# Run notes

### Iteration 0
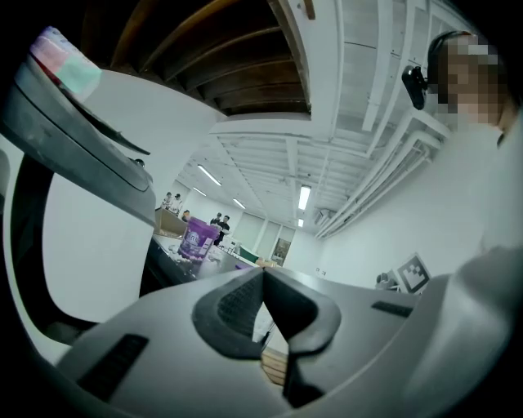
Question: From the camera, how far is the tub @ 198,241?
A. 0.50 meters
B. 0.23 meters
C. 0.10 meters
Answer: A.

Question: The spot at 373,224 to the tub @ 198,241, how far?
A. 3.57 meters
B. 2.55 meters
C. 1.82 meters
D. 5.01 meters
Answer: B.

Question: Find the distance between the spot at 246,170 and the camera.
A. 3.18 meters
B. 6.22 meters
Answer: A.

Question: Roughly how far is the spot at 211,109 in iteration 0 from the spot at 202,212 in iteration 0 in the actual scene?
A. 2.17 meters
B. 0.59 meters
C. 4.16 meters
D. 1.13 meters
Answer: C.

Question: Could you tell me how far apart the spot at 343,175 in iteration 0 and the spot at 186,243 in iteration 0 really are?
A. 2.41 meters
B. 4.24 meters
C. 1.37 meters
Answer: A.


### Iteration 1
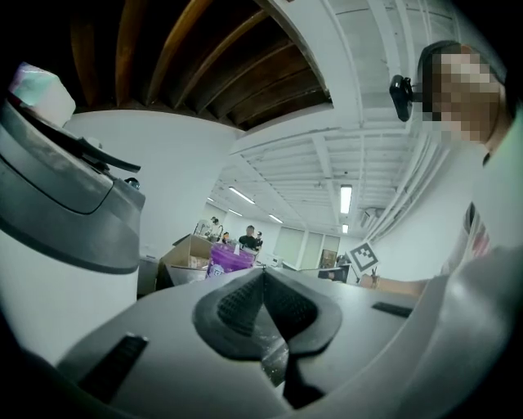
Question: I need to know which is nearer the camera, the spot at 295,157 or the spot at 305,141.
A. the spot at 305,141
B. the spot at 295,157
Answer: A.

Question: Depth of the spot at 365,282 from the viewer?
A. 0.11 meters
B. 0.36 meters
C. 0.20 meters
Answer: C.

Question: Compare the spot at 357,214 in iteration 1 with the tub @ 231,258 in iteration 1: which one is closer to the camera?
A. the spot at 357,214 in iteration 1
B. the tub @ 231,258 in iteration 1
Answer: B.

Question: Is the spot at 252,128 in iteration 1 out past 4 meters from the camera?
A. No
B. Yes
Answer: A.


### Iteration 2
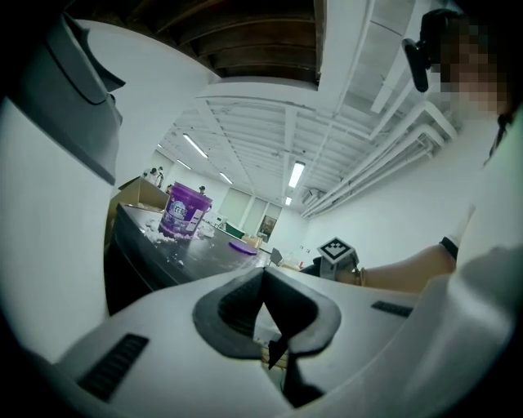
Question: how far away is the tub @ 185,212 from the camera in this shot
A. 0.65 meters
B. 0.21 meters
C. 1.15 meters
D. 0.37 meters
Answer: D.

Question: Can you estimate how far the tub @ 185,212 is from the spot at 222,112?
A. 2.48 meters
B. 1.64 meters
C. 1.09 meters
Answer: A.

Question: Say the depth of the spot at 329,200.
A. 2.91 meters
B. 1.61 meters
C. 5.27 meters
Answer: A.


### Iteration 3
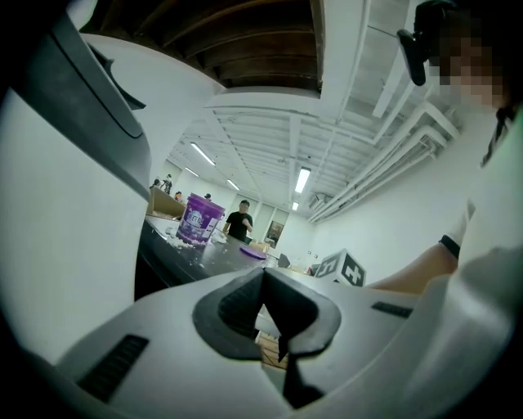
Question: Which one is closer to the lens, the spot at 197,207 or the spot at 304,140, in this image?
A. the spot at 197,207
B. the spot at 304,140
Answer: A.

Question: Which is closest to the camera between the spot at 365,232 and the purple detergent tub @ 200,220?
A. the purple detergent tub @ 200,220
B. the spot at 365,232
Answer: A.

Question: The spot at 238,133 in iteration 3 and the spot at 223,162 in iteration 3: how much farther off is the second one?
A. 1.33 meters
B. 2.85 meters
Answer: A.

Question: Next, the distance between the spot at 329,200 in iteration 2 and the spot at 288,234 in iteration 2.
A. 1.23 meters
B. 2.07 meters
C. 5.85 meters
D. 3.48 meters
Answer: B.

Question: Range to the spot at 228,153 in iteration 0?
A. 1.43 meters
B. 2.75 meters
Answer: B.

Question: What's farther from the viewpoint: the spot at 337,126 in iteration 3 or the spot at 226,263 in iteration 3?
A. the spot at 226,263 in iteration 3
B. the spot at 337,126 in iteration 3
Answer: B.

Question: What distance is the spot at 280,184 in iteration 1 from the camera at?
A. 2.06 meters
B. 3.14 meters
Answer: B.

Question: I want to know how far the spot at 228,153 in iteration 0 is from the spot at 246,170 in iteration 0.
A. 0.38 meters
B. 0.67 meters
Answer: B.

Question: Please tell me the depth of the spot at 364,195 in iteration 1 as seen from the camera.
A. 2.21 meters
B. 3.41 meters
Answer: A.

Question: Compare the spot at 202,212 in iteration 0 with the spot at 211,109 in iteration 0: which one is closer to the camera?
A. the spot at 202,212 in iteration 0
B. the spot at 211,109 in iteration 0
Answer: B.

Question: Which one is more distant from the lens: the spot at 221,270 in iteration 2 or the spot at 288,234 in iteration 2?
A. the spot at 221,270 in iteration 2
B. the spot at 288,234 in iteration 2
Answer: B.

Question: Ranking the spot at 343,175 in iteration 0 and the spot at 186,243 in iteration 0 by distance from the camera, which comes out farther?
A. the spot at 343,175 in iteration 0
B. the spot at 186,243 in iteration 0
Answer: A.

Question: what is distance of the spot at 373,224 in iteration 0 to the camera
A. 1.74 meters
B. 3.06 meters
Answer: A.

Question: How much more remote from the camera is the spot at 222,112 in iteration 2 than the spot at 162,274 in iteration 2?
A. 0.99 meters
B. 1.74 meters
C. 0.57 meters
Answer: B.

